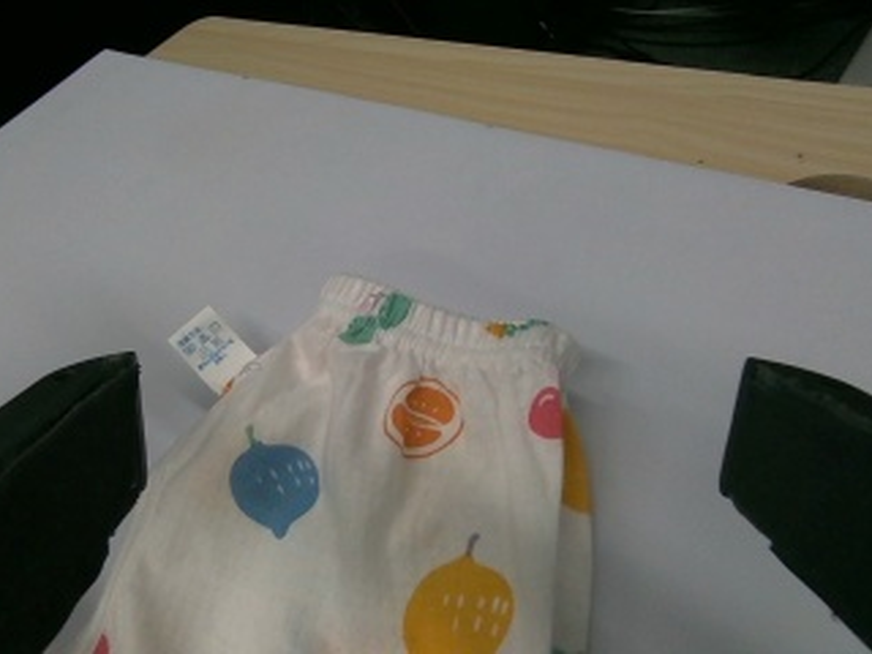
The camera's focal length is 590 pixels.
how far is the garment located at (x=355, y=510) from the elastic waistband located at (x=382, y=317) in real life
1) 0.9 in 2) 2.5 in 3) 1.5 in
2) 2.5 in

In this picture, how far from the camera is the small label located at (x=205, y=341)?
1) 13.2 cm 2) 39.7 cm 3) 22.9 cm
3) 22.9 cm

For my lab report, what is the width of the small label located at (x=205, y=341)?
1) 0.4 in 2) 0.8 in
2) 0.8 in

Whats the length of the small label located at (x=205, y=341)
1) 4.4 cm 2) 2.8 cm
2) 2.8 cm

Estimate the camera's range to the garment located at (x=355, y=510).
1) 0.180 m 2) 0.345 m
1) 0.180 m

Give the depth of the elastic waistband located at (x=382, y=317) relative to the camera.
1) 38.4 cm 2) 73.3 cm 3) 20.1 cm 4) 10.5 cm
3) 20.1 cm

